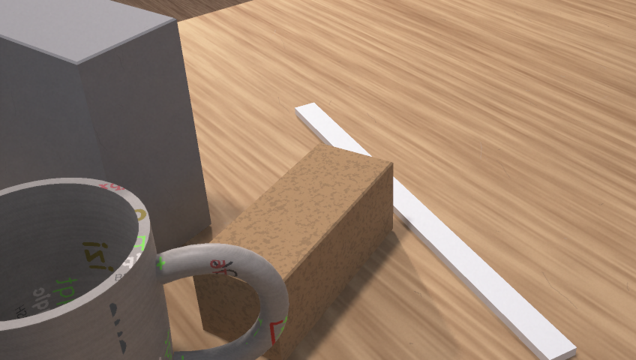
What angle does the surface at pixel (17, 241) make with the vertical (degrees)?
1
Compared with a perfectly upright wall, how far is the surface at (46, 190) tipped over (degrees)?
0
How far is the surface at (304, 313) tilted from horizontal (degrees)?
90
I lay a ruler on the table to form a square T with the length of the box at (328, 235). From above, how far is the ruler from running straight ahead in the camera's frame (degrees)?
59
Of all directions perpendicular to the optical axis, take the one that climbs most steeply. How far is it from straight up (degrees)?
34
